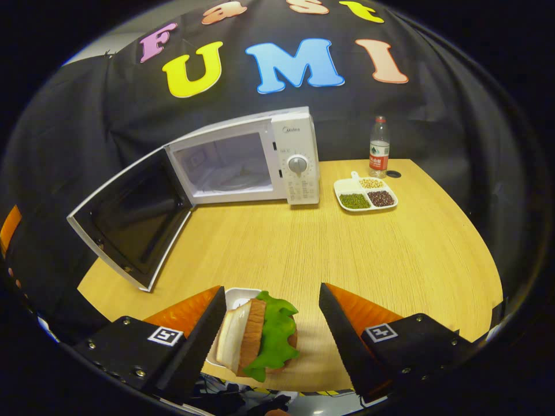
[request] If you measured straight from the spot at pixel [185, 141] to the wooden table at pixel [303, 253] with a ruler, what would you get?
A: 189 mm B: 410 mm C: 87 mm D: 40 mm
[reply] B
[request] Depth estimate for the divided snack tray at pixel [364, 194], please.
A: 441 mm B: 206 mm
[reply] A
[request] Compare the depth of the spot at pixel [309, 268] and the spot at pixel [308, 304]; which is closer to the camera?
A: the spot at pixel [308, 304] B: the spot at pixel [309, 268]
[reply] A
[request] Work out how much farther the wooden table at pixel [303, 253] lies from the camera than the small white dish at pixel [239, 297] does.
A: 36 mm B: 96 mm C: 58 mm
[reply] B
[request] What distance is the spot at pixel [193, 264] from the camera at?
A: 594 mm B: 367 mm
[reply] B
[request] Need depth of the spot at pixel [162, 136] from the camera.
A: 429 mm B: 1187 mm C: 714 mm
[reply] C
